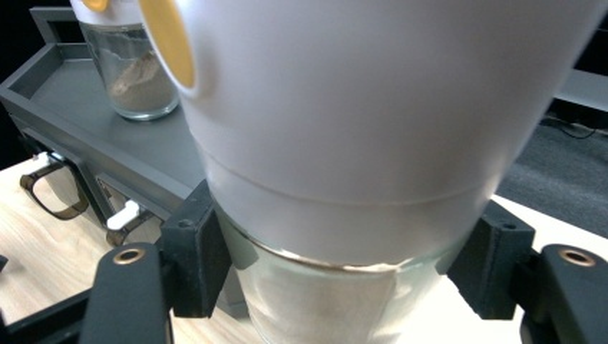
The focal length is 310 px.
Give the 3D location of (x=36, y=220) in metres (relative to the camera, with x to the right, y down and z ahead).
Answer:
(-0.282, 0.051, 0.326)

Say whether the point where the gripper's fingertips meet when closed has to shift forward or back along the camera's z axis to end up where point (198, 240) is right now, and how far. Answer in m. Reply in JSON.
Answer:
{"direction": "back", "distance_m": 0.044}

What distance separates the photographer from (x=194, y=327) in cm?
23.8

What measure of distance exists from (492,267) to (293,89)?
6.3cm

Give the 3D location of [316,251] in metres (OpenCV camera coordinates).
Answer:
(0.002, 0.016, 0.061)

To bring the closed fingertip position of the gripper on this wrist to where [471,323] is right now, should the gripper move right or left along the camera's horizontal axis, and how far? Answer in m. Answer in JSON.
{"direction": "right", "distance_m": 0.130}

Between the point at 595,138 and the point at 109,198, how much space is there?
2338 mm

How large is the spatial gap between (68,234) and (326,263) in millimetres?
352

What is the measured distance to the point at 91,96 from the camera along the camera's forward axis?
306mm

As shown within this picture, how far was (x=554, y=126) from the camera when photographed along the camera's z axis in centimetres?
182.0

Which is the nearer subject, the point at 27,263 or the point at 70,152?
the point at 70,152

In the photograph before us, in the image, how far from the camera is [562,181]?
56.55 inches

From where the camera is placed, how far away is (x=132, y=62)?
24.1 cm

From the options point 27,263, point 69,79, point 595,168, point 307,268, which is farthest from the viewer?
point 595,168

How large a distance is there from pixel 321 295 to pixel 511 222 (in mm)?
47

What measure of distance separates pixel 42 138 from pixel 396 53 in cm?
33.6

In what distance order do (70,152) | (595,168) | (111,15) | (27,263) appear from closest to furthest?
(111,15)
(70,152)
(27,263)
(595,168)

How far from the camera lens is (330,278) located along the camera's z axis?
65 millimetres

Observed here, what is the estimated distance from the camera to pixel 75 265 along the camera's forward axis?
0.934 ft

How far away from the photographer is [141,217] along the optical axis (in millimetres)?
224

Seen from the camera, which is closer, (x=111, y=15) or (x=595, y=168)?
(x=111, y=15)

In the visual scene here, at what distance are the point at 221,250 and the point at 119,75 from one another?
0.753 feet

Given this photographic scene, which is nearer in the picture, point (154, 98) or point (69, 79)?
point (154, 98)

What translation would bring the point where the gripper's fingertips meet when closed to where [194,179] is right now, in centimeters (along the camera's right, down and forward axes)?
(-8.9, -0.1, 11.6)

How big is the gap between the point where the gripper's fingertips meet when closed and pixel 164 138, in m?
0.197

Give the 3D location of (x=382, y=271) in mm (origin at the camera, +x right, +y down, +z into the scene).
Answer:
(16, 20, 63)

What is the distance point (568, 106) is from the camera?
1.718 meters
